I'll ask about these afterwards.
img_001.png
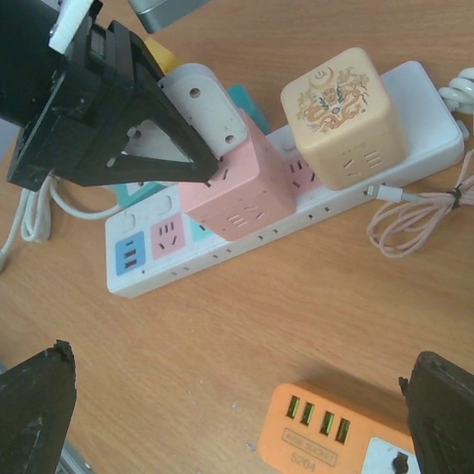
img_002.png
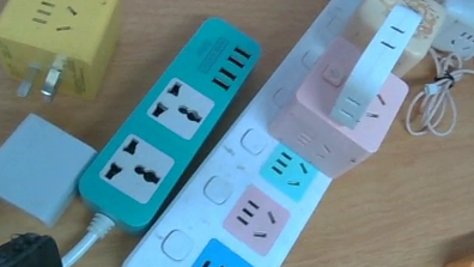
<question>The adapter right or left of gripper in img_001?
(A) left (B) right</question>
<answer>(B)</answer>
